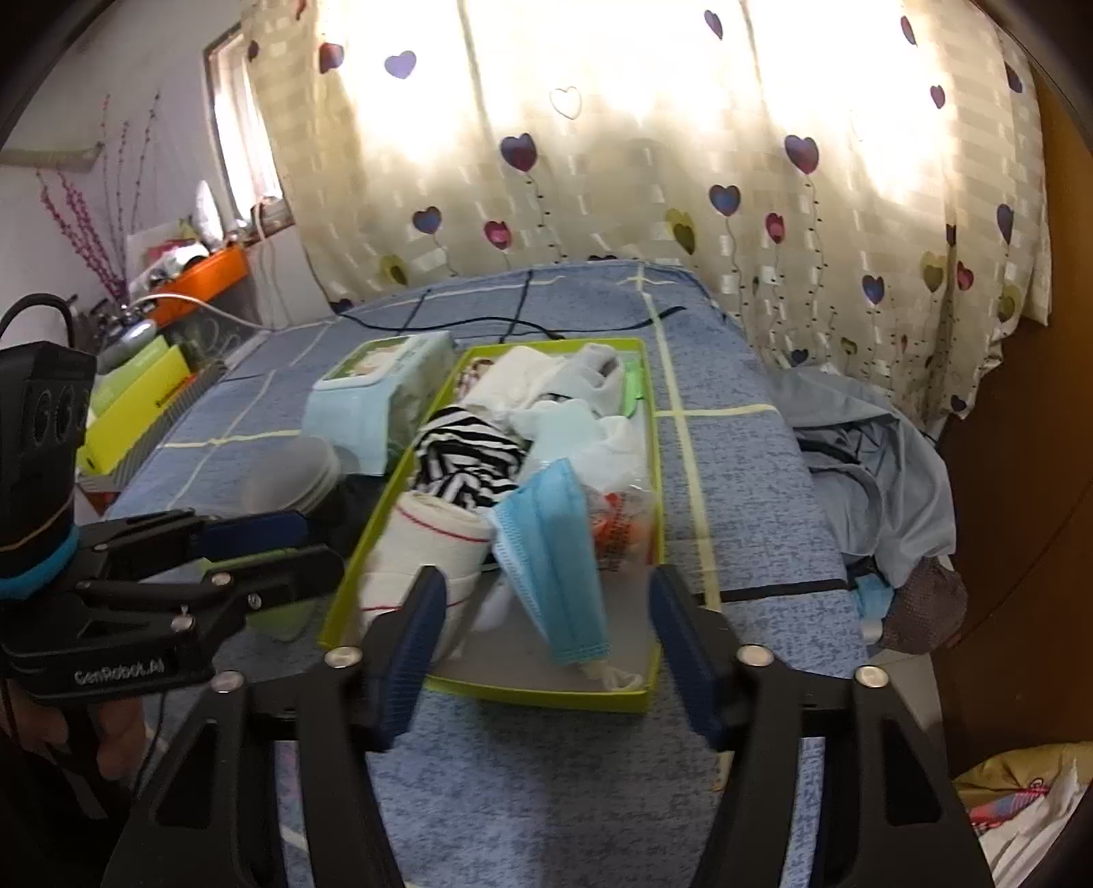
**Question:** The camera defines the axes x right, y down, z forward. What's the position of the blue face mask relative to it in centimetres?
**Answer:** (0.0, 3.6, 16.9)

